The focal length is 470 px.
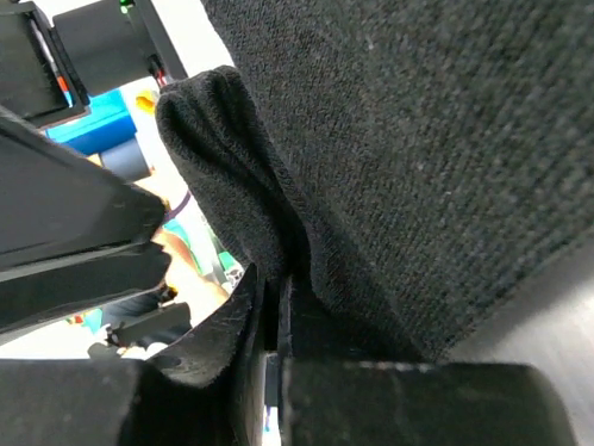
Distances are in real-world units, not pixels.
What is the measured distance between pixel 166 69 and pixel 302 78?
26.9 centimetres

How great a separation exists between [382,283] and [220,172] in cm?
5.7

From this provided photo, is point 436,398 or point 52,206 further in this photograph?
point 52,206

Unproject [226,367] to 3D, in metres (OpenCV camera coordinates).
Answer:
(-0.010, 0.021, 0.067)

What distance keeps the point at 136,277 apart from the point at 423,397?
0.14 metres

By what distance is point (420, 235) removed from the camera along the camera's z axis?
0.283ft

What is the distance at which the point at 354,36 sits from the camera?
76mm

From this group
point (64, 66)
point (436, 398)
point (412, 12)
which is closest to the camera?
point (436, 398)

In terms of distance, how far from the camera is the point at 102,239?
104 mm

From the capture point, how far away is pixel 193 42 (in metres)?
0.26

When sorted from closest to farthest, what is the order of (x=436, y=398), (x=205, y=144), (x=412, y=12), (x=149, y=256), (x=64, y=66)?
(x=436, y=398) → (x=412, y=12) → (x=205, y=144) → (x=149, y=256) → (x=64, y=66)

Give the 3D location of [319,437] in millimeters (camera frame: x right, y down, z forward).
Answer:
(1, 14, 31)

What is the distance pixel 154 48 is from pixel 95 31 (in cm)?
4.1

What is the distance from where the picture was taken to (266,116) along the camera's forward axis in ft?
0.38

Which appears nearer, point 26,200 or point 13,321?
point 26,200

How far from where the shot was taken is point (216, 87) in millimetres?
131

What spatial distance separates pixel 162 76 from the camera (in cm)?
36.1

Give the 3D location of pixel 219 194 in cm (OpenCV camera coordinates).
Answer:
(-2.3, -0.8, 13.7)

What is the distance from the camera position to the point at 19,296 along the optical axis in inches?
5.58

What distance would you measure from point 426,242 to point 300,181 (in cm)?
4.3

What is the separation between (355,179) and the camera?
0.317 ft

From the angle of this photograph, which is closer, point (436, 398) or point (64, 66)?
point (436, 398)

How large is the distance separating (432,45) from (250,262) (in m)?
0.09
